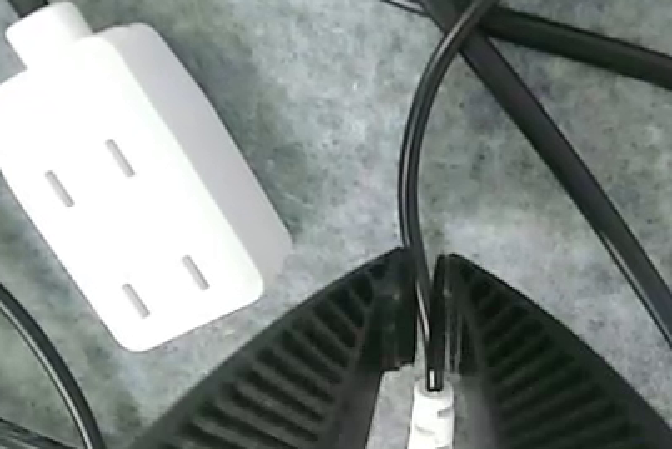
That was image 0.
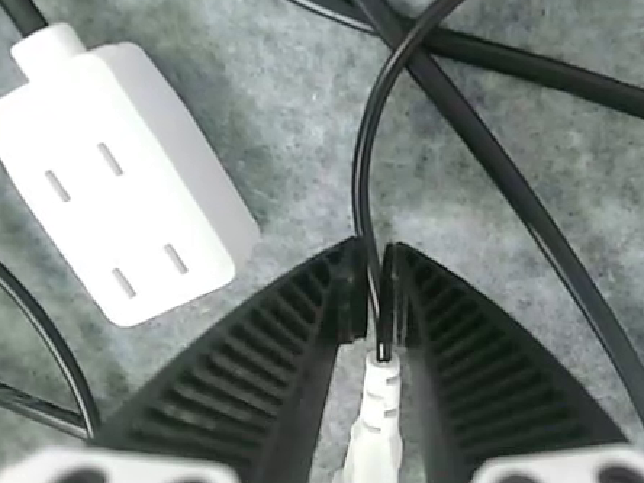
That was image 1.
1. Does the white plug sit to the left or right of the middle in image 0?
left
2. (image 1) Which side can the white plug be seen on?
left
